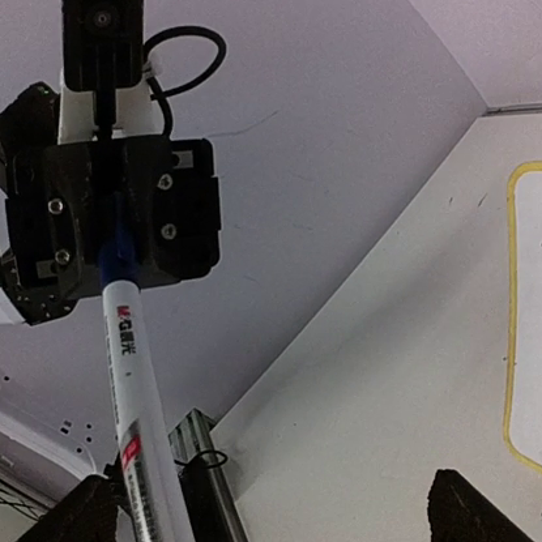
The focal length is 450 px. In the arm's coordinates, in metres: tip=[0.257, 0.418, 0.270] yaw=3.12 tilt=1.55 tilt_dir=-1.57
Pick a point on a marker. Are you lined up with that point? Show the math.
Marker: at (132, 362)
Where the gripper would land if lowered straight down: (282, 496)
Error right in the picture ≈ -0.006 m
Error up in the picture ≈ 0.017 m
Picture right, in the arm's axes = (cos(yaw), sin(yaw)) = (cos(3.12), sin(3.12)) = (-1.000, 0.022)
Picture up, in the arm's axes = (-sin(yaw), cos(yaw)) = (-0.022, -1.000)
Move = error right × picture right + error up × picture up = -0.006 × (-1.000, 0.022) + 0.017 × (-0.022, -1.000) = (0.006, -0.017) m
New position = tip + move = (0.257, 0.418) + (0.006, -0.017) = (0.263, 0.401) m
Distance to move = √(0.006² + (-0.017)²) = 0.018 m
Lined up (within 0.02 m)? 0.018 < 0.02, so yes
